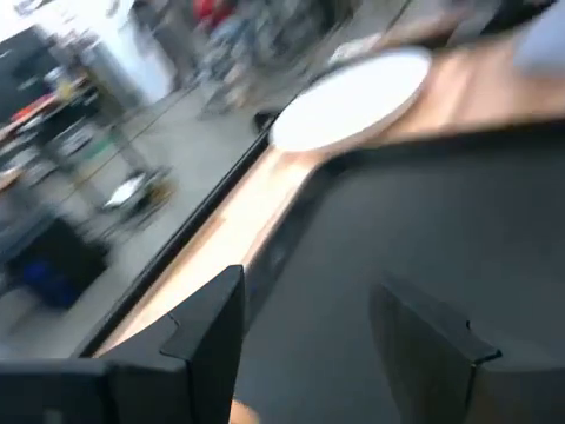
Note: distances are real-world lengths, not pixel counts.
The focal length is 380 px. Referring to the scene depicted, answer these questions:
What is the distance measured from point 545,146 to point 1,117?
337.2 cm

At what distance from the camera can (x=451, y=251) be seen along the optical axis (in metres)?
0.344

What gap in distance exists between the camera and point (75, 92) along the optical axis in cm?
298.4

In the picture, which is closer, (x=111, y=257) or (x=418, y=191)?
(x=418, y=191)

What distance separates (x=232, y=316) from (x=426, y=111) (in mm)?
527

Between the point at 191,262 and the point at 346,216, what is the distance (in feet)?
0.717

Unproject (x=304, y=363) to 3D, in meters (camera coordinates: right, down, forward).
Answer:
(0.018, 0.129, 0.323)

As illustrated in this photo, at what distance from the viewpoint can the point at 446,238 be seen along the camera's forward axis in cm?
35.7

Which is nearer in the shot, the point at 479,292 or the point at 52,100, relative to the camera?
the point at 479,292

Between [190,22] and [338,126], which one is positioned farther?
[190,22]

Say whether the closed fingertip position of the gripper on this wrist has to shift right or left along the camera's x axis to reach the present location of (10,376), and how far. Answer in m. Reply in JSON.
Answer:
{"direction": "left", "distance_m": 0.032}

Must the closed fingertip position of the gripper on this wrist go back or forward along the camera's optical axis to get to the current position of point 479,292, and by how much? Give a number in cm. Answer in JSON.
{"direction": "forward", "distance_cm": 19.2}

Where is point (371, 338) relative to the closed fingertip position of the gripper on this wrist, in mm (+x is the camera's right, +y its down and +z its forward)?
(66, 84, 205)

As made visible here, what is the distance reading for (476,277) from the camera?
0.313 m

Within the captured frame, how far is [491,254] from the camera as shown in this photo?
32.3 centimetres

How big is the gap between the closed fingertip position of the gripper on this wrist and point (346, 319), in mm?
245

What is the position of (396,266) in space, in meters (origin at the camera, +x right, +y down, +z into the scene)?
(0.105, 0.051, 0.357)

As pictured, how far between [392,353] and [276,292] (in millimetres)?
317

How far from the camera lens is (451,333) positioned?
0.222 feet

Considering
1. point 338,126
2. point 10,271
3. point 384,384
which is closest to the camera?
point 384,384

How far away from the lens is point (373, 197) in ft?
1.460

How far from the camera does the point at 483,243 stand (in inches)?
13.19

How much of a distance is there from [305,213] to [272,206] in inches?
2.58

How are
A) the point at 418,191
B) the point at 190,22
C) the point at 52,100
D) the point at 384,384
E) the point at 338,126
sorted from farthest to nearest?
the point at 190,22, the point at 52,100, the point at 338,126, the point at 418,191, the point at 384,384

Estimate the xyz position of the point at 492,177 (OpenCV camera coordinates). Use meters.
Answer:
(0.212, -0.035, 0.389)

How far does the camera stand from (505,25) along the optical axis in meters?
0.587

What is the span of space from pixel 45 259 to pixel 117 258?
451mm
